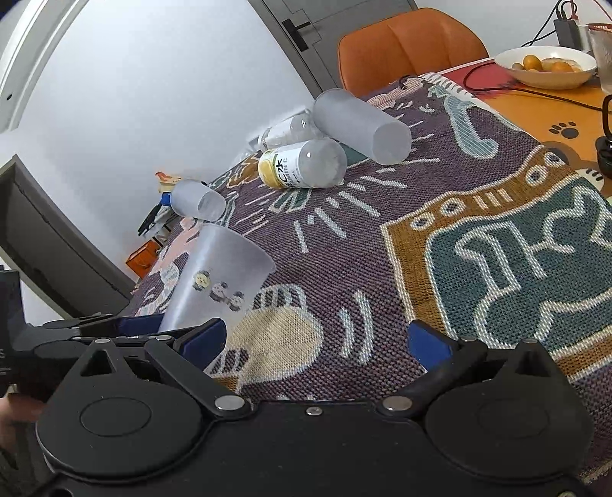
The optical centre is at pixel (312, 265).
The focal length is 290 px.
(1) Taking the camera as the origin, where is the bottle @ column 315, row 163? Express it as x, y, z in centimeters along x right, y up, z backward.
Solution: (0.2, 10.6, -32.5)
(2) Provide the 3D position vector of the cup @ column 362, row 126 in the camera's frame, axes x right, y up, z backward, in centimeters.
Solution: (5.7, 15.0, -31.2)
